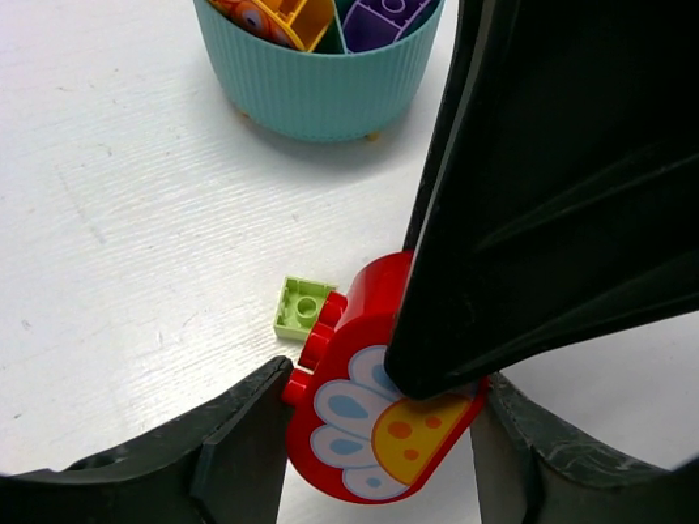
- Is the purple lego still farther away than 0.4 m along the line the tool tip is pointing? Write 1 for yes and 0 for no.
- 0
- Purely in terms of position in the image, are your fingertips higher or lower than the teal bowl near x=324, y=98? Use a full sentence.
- The fingertips are lower in the image.
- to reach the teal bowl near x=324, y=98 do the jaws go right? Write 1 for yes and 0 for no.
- 0
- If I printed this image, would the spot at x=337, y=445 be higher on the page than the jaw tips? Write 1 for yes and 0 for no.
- 0.
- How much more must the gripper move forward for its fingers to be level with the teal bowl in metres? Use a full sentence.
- The forward offset of the teal bowl from the gripper's fingertips along the approach axis is 0.199 m.
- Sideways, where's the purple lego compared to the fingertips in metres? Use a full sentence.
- I need to move sideways to line up with the purple lego, and the move is 0.008 m to the left.
